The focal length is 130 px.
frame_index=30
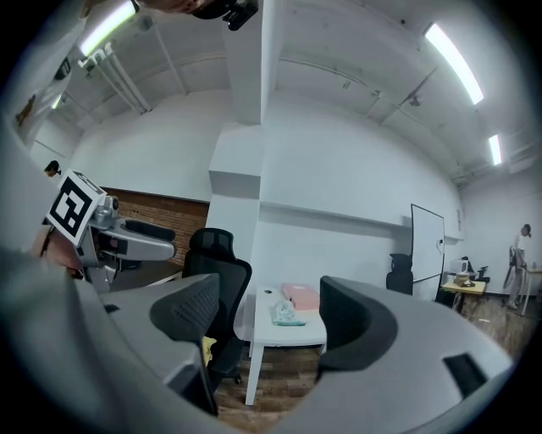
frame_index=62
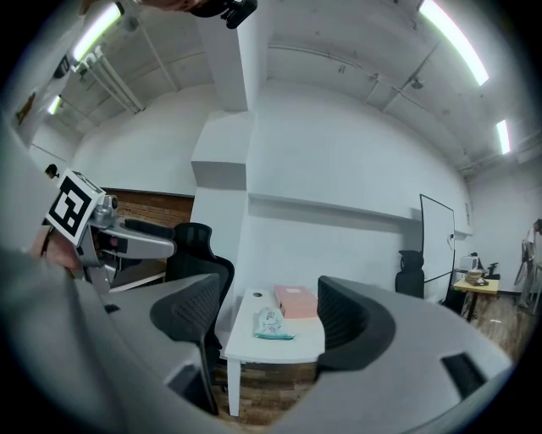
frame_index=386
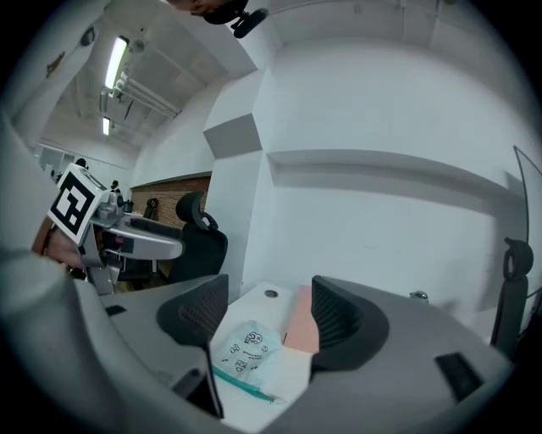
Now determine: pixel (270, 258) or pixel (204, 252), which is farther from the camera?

pixel (270, 258)

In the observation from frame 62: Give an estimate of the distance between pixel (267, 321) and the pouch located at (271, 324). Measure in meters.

~0.024 meters

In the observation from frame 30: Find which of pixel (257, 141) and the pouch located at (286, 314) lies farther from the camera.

pixel (257, 141)

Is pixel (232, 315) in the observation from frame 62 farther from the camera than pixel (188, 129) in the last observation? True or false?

false

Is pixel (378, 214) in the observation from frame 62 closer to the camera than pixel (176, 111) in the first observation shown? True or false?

true

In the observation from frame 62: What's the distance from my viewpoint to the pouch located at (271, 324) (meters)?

~0.476 meters

